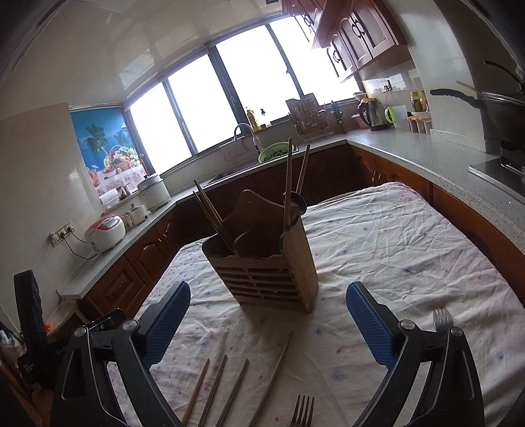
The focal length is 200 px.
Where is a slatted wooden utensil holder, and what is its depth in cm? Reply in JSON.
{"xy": [270, 269], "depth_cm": 26.8}
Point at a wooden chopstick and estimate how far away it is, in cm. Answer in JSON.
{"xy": [196, 392], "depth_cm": 20.4}
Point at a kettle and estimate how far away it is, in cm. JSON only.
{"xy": [370, 110], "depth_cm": 111.8}
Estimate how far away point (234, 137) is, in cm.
198.4
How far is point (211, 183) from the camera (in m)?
1.539
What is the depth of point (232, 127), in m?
1.961
